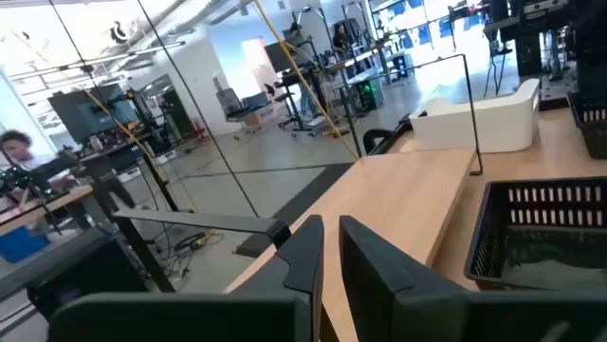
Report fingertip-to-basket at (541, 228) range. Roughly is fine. My estimate: 33 centimetres.
